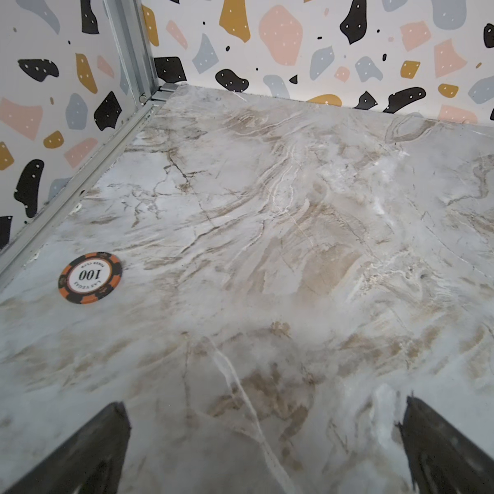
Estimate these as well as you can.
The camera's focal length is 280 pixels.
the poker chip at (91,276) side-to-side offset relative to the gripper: left by 121 millimetres
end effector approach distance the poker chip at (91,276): 105 millimetres
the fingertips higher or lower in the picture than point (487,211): lower
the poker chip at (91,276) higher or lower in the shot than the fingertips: higher
